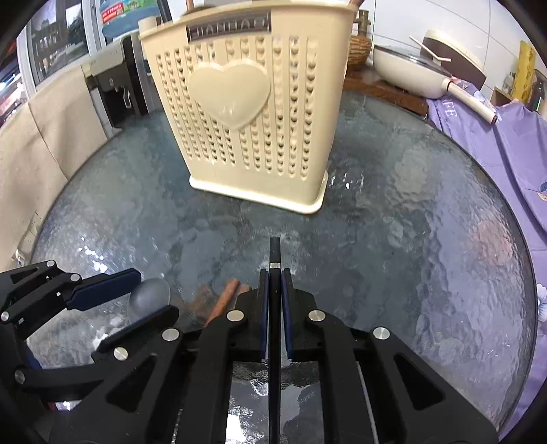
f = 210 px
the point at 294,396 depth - 94 mm
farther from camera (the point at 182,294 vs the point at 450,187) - the point at 450,187
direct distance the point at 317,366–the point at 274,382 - 35 mm
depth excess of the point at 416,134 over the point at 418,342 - 180 mm
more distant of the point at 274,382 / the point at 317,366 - the point at 317,366
